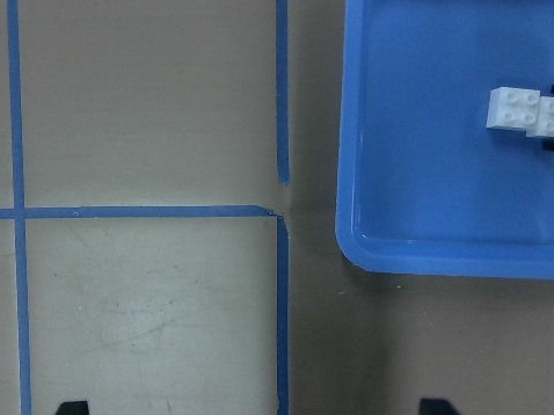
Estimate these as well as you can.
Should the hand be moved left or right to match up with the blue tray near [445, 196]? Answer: Right.
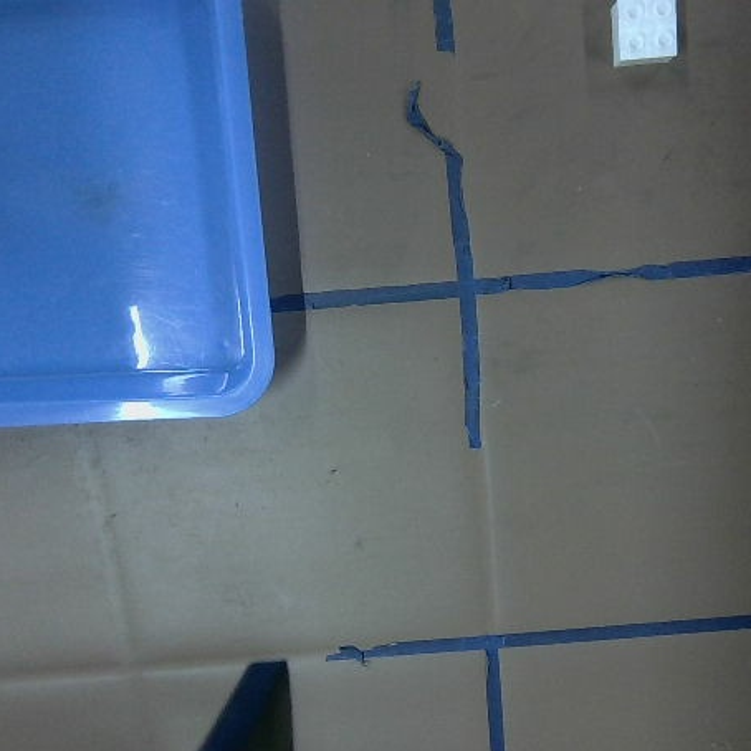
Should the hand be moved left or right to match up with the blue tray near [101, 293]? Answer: Left.
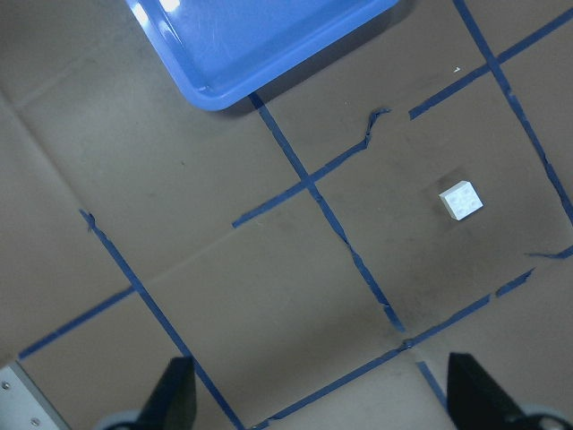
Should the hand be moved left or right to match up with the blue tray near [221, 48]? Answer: Left.
